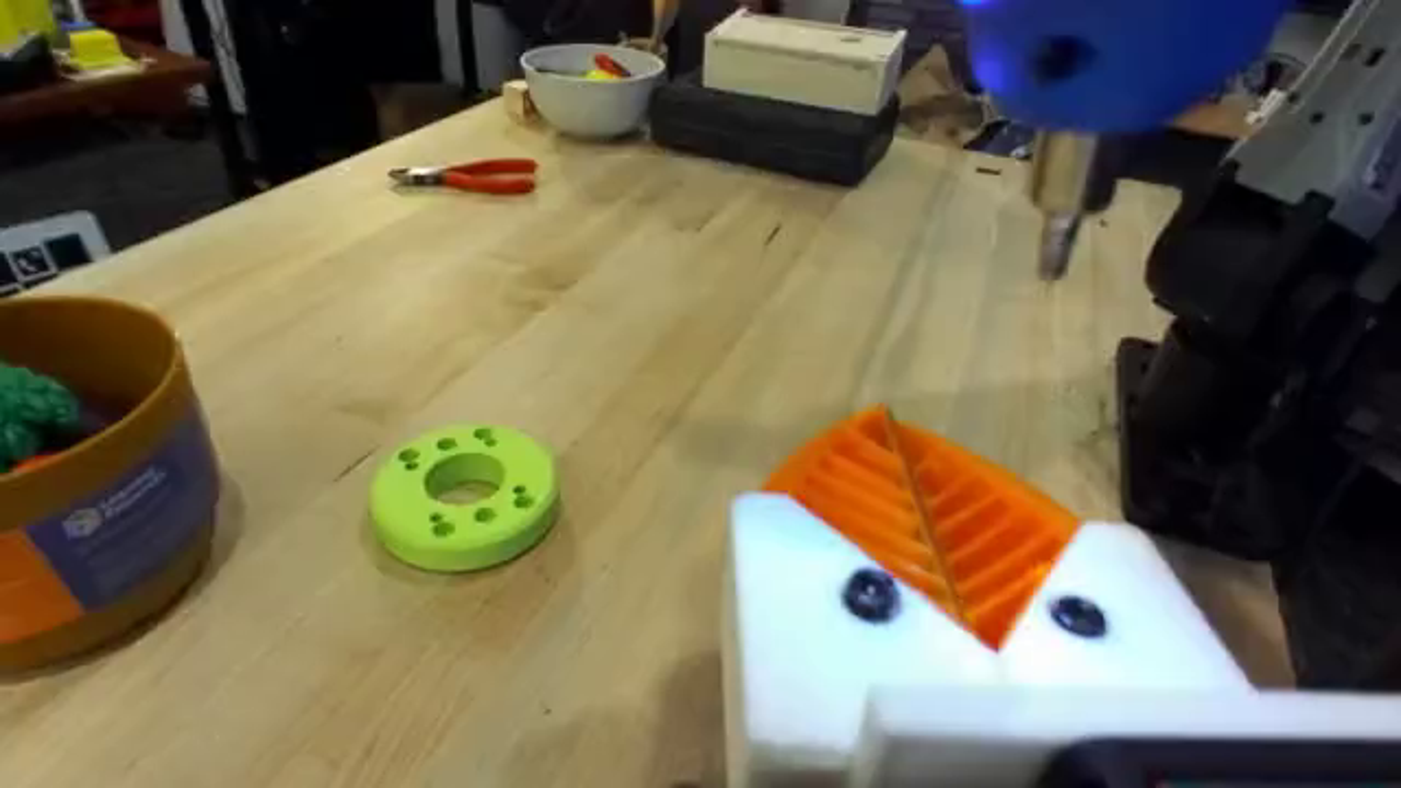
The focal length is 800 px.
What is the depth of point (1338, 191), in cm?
34.7
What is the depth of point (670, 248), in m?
0.654
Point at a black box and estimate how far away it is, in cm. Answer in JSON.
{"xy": [771, 128], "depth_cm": 79.0}
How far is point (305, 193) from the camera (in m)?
0.702
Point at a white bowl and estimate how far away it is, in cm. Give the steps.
Location: (592, 88)
Edges: (530, 91), (651, 91)
Size in the image = 651 − 530 = 121 px
Real size ≈ 12.4 cm
Depth = focal length × real size ÷ size in the image = 800 × 12.4 ÷ 121 = 82.0 cm
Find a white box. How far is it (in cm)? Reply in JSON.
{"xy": [808, 58], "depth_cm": 77.4}
